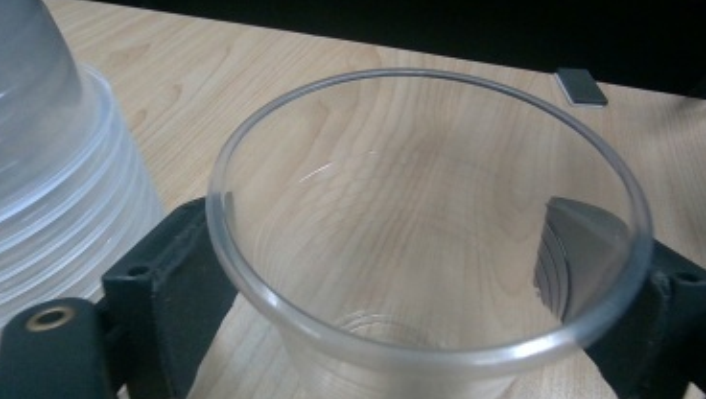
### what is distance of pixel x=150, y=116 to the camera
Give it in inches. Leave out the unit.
10.0

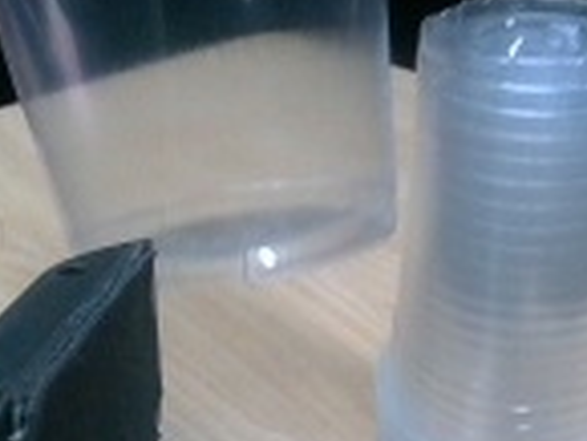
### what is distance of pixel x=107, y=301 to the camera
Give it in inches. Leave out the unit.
3.3

